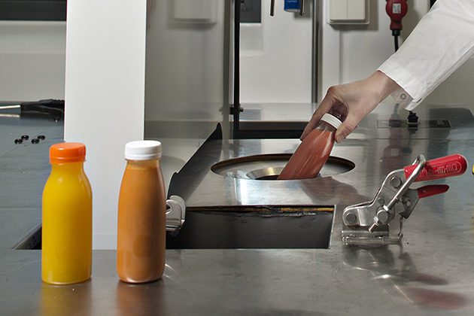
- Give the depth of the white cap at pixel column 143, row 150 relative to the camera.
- Around 121.2 cm
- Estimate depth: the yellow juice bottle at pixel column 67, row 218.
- Around 122.3 cm
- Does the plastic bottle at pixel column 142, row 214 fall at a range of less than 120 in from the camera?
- Yes
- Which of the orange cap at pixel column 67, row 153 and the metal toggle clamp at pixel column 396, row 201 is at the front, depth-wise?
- The orange cap
